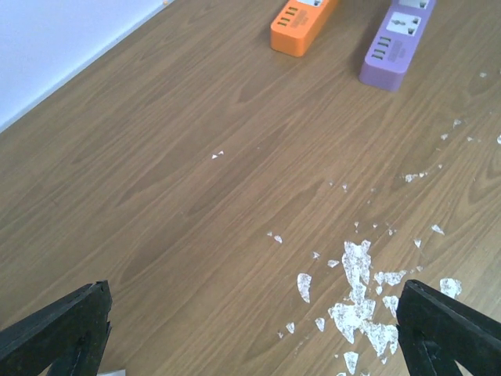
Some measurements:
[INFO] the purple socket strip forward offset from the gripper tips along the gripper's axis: 314 millimeters
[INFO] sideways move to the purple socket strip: right 161 millimeters
